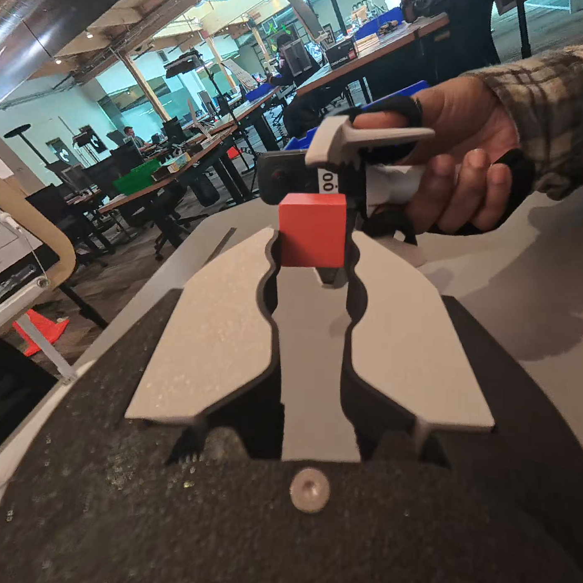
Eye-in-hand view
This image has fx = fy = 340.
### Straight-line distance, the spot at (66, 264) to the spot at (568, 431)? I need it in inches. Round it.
21 in

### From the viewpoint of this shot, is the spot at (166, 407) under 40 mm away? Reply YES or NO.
NO

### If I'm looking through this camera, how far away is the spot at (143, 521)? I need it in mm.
51 mm

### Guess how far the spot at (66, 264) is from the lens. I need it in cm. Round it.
46 cm

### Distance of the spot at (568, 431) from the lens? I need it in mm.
61 mm

